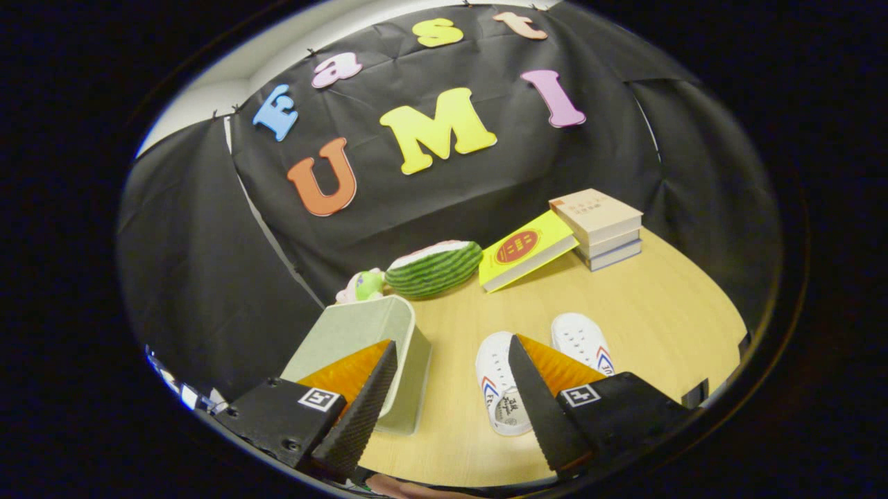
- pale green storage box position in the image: column 350, row 333
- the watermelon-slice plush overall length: 0.288m
